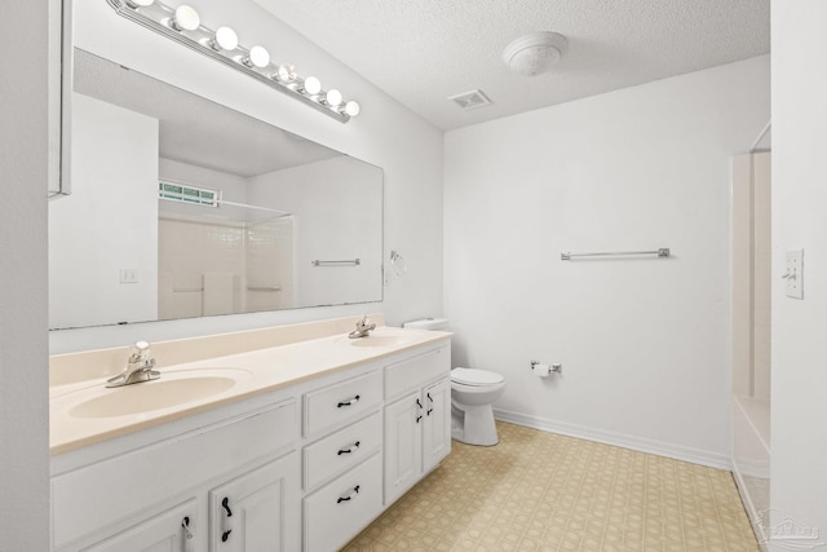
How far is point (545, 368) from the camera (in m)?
2.676
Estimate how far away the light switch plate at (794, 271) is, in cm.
85.8
